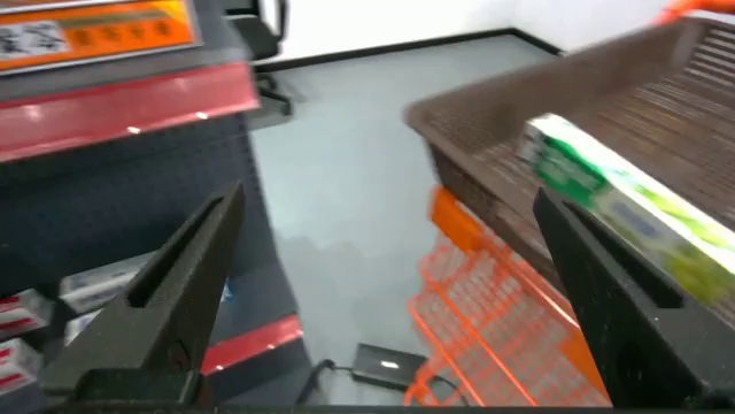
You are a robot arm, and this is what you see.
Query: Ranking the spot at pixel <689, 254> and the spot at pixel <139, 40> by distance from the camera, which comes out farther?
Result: The spot at pixel <139, 40>
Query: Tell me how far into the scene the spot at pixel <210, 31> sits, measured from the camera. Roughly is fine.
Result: 36 centimetres
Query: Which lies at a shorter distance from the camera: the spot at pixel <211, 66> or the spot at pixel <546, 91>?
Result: The spot at pixel <211, 66>
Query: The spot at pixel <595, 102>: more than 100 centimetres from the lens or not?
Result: No
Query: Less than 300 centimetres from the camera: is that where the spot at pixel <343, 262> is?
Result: Yes
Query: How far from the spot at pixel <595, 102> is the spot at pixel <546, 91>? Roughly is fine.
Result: 11 centimetres
